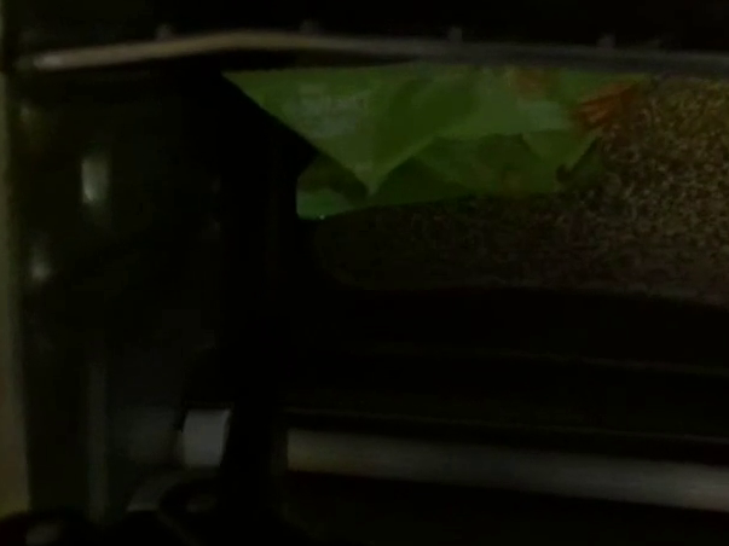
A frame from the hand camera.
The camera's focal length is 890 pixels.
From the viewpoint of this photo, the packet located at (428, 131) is 18.7 cm away.
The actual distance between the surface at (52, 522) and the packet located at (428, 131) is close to 11.3 cm.
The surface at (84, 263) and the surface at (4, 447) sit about 4.1 cm from each other.
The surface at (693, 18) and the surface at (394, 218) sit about 15.7 cm from each other.
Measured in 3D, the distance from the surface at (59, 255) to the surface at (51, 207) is 1.0 cm.
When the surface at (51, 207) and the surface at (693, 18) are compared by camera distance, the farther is the surface at (693, 18).
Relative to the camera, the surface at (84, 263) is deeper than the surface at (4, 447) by 2.6 cm.
